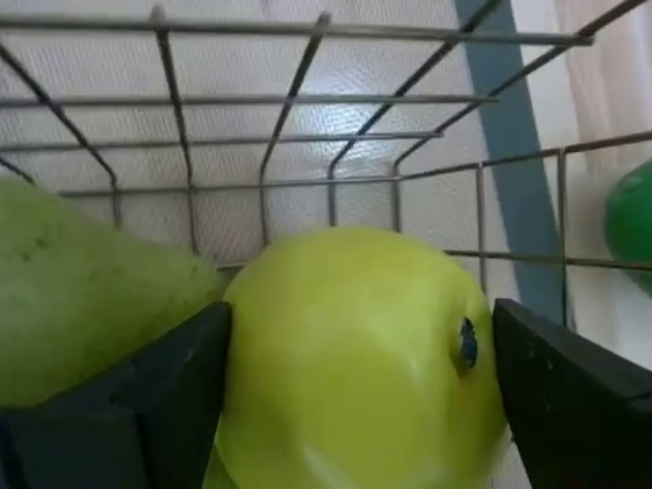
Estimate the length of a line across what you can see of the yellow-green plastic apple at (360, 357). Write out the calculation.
Real span ~ 5.5 cm
Opposite edges: (228, 357), (493, 357)
Span in the image = 493 - 228 = 265 px
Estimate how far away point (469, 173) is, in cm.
18.7
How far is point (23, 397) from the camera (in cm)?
8.1
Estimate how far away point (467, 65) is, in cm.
18.3
